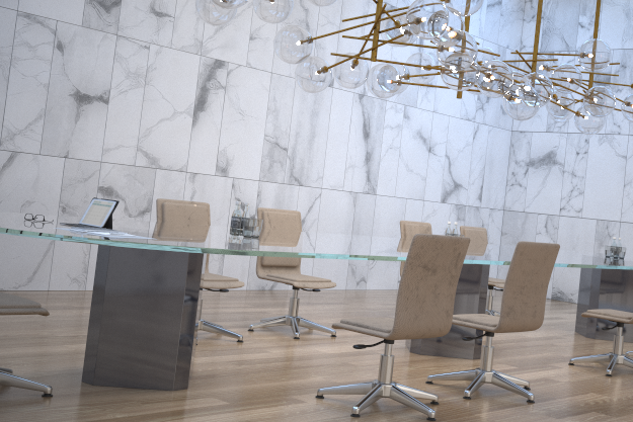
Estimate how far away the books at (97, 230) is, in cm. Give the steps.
Endpoints: (68, 226), (121, 232)
True size ≈ 27.0 cm
Apparent size = √((121 - 68)² + (232 - 226)²) = 53 px
Focal length ≈ 900 px
Depth = focal length · true size / apparent size = 900 · 27.0 / 53 = 458.5 cm
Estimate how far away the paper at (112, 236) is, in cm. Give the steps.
Endpoints: (91, 236), (141, 237)
True size ≈ 24.2 cm
Apparent size = √((141 - 91)² + (237 - 236)²) = 50 px
Depth = focal length · true size / apparent size = 900 · 24.2 / 50 = 435.6 cm
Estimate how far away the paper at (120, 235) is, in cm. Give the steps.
Endpoints: (82, 235), (149, 237)
True size ≈ 32.8 cm
Apparent size = √((149 - 82)² + (237 - 235)²) = 67 px
Depth = focal length · true size / apparent size = 900 · 32.8 / 67 = 440.6 cm
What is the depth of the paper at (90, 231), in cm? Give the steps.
Endpoints: (56, 228), (133, 235)
True size ≈ 38.9 cm
Apparent size = √((133 - 56)² + (235 - 228)²) = 77 px
Depth = focal length · true size / apparent size = 900 · 38.9 / 77 = 454.7 cm
